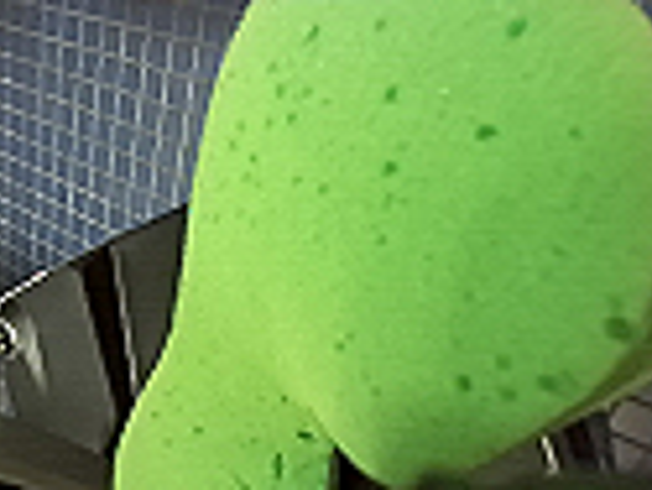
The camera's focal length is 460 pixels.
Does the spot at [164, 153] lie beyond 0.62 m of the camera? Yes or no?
Yes

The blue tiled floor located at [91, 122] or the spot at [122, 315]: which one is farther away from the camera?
blue tiled floor located at [91, 122]

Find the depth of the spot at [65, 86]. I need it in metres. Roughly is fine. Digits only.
0.85

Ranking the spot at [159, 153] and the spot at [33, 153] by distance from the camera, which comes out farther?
spot at [33, 153]

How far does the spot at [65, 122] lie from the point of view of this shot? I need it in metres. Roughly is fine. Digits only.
0.88

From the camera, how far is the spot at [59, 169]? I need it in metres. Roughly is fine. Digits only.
0.91

